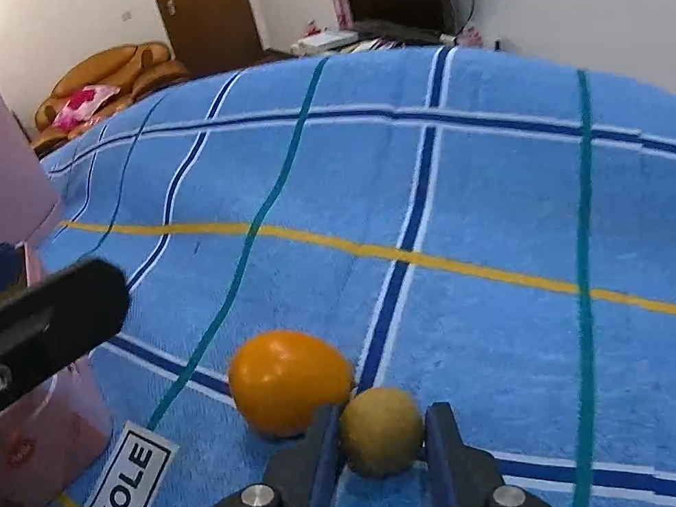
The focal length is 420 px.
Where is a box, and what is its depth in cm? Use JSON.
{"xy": [51, 439], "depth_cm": 11.7}
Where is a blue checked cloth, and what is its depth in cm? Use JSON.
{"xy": [510, 218], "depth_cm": 18.1}
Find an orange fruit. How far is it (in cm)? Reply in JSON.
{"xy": [287, 384], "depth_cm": 12.8}
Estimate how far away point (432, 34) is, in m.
1.414
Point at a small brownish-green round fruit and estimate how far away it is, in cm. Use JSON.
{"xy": [381, 435], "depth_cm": 11.3}
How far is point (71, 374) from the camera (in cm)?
13.7
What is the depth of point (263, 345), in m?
0.133
